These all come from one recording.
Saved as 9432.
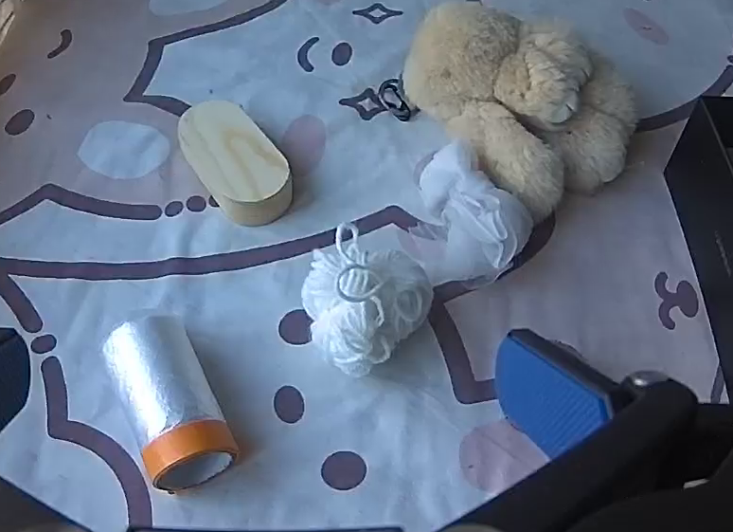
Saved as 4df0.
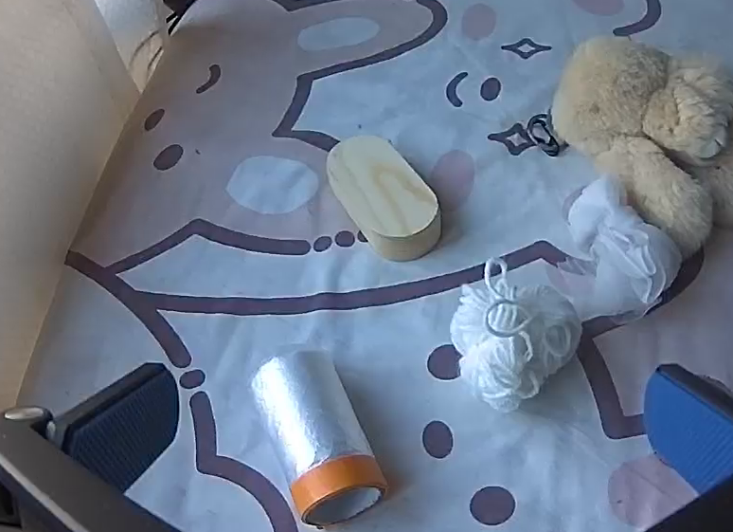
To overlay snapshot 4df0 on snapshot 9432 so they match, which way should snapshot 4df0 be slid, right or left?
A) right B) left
B
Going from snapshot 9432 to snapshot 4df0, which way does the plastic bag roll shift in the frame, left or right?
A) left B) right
B
